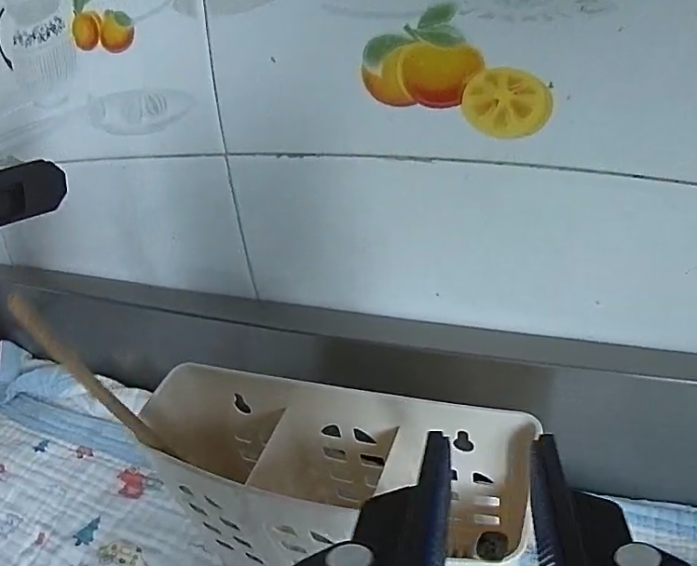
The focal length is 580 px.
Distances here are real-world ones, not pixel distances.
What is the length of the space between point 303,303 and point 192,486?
16.4 centimetres

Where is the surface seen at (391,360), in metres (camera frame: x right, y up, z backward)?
(0.027, -0.049, -0.357)

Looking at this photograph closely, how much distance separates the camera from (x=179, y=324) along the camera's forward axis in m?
0.421

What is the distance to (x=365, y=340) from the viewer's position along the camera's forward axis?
0.359 m

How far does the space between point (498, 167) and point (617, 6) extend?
104 millimetres

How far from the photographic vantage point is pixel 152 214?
0.411 m

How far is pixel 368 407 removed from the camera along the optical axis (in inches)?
10.77

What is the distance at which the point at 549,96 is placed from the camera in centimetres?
25.7

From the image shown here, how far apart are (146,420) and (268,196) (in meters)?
0.155

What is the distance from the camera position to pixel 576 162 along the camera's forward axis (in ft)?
0.882

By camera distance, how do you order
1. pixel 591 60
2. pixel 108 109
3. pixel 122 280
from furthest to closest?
pixel 122 280 > pixel 108 109 > pixel 591 60

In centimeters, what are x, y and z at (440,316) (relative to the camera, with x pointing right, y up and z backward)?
(5.7, -2.1, -35.6)

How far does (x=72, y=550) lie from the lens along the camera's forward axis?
0.369 meters

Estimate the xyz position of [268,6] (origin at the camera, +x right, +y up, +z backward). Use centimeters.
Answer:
(-5.1, 15.1, -29.0)

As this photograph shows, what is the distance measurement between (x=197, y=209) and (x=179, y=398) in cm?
14.2

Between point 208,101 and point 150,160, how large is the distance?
73mm

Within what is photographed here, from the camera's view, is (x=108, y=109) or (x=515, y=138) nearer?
(x=515, y=138)

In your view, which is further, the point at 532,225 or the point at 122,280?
the point at 122,280

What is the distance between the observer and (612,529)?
0.083 m

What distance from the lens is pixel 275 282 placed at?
0.397 metres

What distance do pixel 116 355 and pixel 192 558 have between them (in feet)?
0.658

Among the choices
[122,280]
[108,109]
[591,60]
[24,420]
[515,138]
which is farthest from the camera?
[24,420]

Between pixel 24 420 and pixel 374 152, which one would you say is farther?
pixel 24 420
